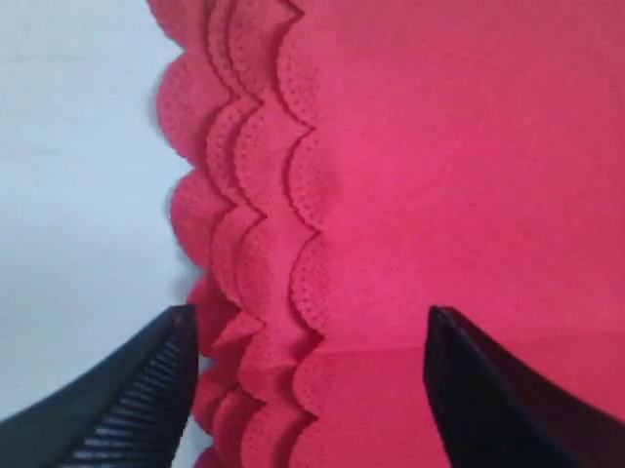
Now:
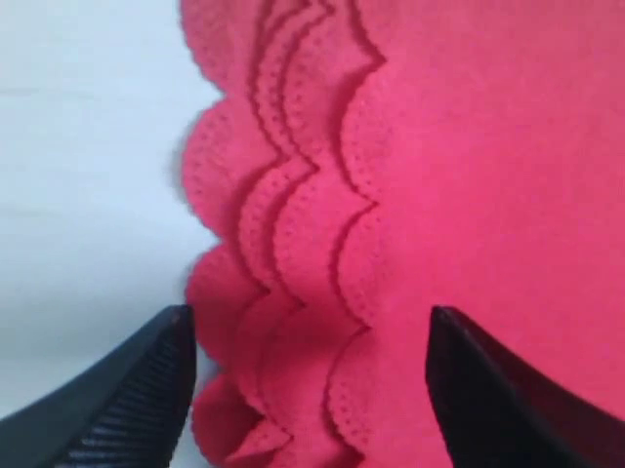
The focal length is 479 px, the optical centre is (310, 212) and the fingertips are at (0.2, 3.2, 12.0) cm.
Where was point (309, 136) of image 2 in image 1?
[252, 76]
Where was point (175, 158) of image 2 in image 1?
[150, 102]
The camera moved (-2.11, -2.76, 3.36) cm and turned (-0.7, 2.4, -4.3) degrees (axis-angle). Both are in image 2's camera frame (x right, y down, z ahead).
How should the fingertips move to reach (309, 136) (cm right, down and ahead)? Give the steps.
Same point in image 1: (252, 76)
Lens distortion: small
Without the rotation = (252, 76) rotated by (0.7, -2.4, 4.3) degrees = (242, 64)
Shift in y = 64 − 136 = -72 px
Pixels from centre = 64 − 212 = -148 px
Depth = (focal length × move down − pixels from centre × move ahead) ÷ shift = (479 × (-2.76) − (-148) × 3.36) ÷ (-72) = (-1322.04 − (-497.28)) ÷ (-72) = -824.76 ÷ (-72) = 11.5 cm
Right of the camera = (x − centre x) × depth ÷ focal length = (309 − 310) × 11.5 ÷ 479 = 0.0 cm
Down from the camera = (y − centre y) × depth ÷ focal length = (136 − 212) × 11.5 ÷ 479 = -1.8 cm
Offset = (right, down, depth) − fingertips = (0.0, -1.8, 11.5) − (0.2, 3.2, 12.0) = (-0.2, -5.0, -0.5) cm
Between the fingers? no
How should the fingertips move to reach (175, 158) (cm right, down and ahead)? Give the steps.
Same point in image 1: (150, 102)
Lens distortion: small
Without the rotation = (150, 102) rotated by (0.7, -2.4, 4.3) degrees = (136, 81)
Shift in y = 81 − 158 = -77 px
Pixels from centre = 81 − 212 = -131 px
Depth = (focal length × move down − pixels from centre × move ahead) ÷ shift = (479 × (-2.76) − (-131) × 3.36) ÷ (-77) = (-1322.04 − (-440.16)) ÷ (-77) = -881.88 ÷ (-77) = 11.5 cm
Right of the camera = (x − centre x) × depth ÷ focal length = (175 − 310) × 11.5 ÷ 479 = -3.2 cm
Down from the camera = (y − centre y) × depth ÷ focal length = (158 − 212) × 11.5 ÷ 479 = -1.3 cm
Offset = (right, down, depth) − fingertips = (-3.2, -1.3, 11.5) − (0.2, 3.2, 12.0) = (-3.4, -4.5, -0.5) cm
Between the fingers? no
